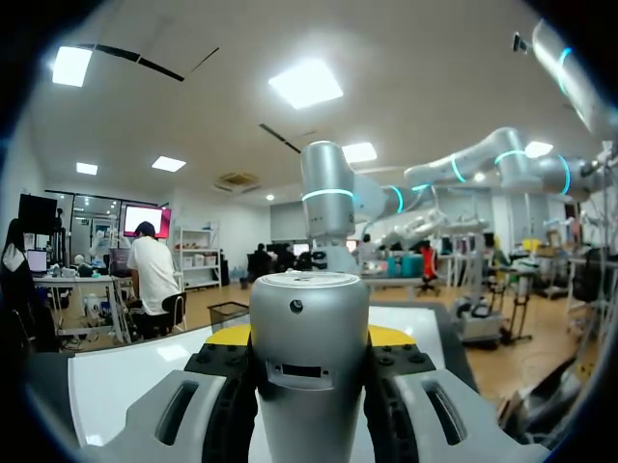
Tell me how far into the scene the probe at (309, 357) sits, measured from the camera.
0.07 metres
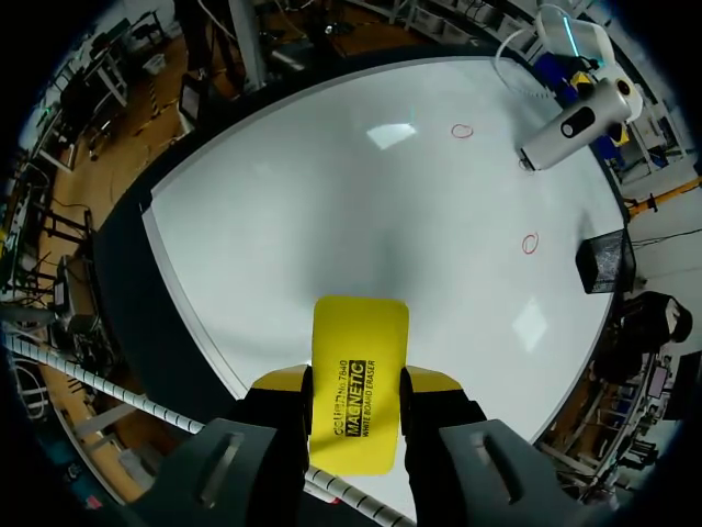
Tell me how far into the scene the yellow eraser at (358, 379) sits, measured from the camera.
0.10 metres
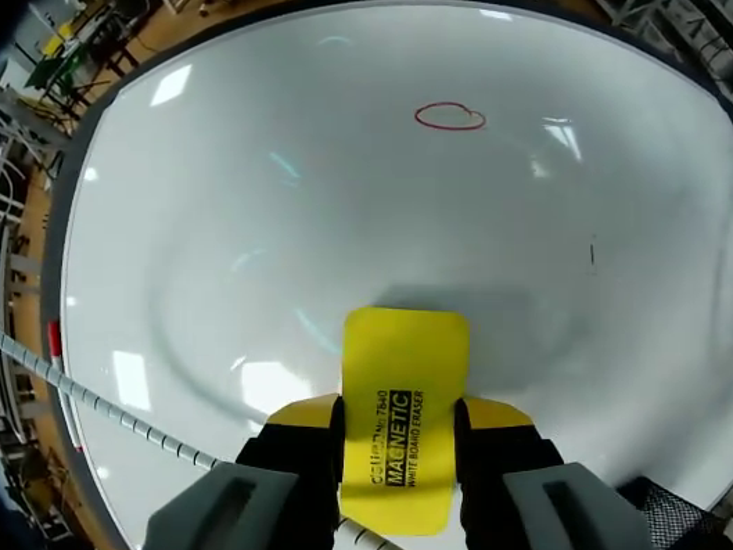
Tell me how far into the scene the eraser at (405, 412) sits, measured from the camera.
0.09 metres
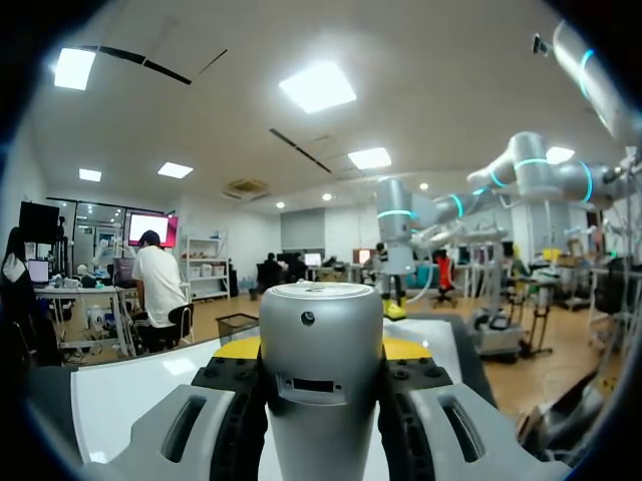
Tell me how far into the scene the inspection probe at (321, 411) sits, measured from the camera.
0.06 metres
